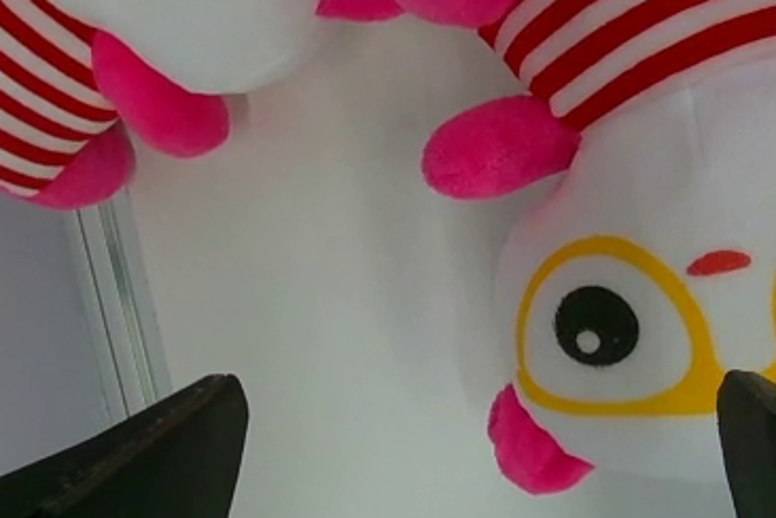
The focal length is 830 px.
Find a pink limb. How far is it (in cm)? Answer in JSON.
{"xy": [507, 143], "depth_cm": 20.8}
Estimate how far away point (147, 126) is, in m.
0.261
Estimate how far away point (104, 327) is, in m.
0.382
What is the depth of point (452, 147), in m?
0.208
